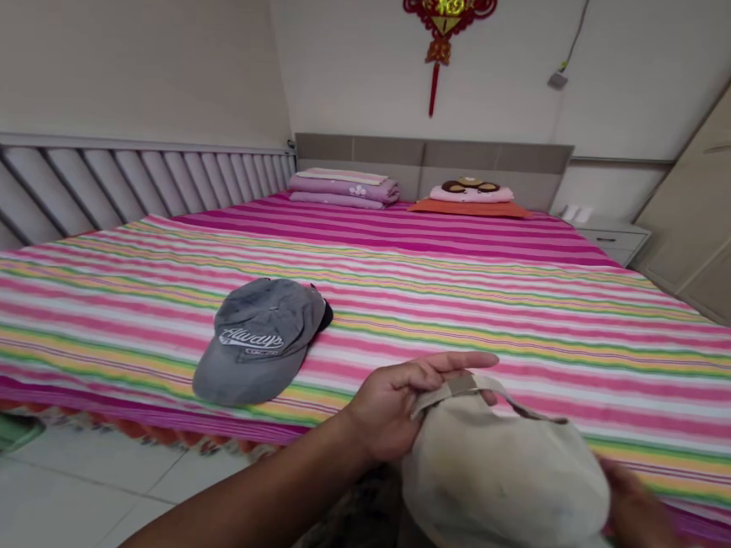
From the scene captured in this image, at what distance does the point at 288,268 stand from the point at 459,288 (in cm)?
52.8

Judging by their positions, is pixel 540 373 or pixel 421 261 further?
pixel 421 261

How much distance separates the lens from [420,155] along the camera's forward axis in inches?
75.65

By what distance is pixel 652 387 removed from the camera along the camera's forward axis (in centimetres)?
40.1

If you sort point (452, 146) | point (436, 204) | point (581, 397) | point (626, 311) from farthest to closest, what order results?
point (452, 146) → point (436, 204) → point (626, 311) → point (581, 397)

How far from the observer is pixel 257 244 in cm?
104.9

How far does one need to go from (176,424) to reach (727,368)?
1.155 meters

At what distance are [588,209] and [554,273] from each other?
1558 mm

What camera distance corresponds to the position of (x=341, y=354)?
510 millimetres

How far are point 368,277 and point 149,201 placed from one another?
1.209 meters

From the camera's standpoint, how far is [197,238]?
3.652ft

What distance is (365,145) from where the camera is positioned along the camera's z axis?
197.8 centimetres

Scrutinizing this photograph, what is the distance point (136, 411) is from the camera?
645 mm

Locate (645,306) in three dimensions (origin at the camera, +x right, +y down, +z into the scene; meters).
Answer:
(0.758, 0.115, 0.619)

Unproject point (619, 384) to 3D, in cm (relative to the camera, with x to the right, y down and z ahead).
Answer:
(45.4, 26.1, 41.1)

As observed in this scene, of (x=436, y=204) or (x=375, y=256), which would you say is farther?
(x=436, y=204)

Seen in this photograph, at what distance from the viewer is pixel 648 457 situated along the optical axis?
30.4cm

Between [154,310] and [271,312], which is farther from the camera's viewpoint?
[154,310]

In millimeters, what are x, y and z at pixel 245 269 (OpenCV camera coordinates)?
(-356, -17, 863)

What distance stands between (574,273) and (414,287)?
574mm

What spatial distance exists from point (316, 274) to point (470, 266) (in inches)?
20.07

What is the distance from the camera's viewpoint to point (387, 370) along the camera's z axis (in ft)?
0.680

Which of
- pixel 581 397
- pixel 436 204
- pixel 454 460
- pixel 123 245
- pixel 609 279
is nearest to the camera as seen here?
pixel 454 460
